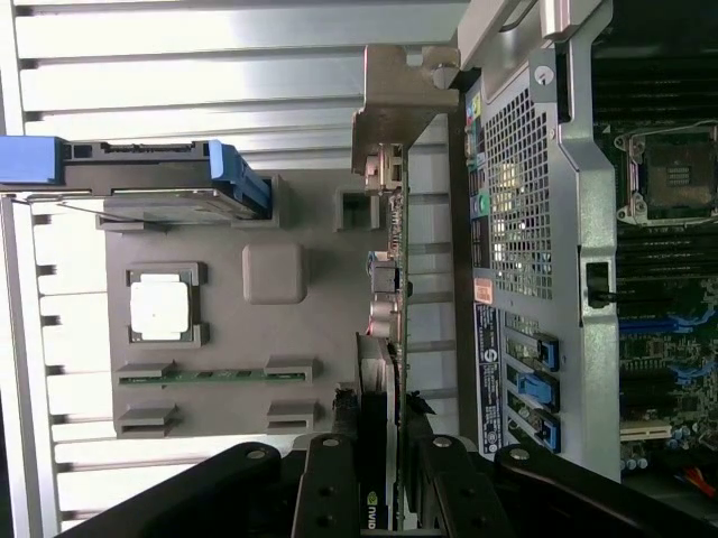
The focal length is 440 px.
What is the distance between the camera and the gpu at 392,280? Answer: 5.7 in
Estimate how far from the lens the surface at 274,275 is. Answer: 8.1 in
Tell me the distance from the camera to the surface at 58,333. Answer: 13.7 in
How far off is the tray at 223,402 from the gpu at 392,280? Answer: 10.1 in
